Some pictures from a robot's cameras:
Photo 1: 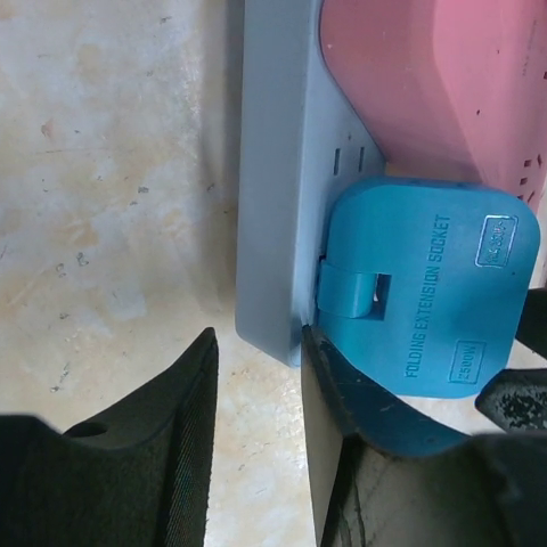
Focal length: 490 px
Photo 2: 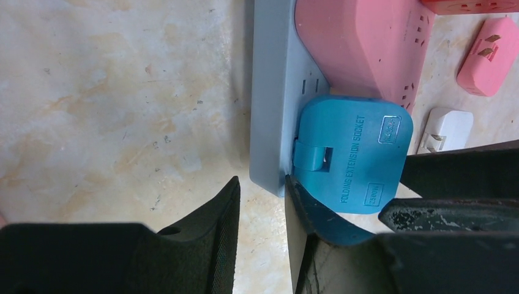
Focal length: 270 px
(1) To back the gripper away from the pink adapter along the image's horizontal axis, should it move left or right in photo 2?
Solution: left
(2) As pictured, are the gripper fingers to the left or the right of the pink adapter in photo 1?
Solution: left
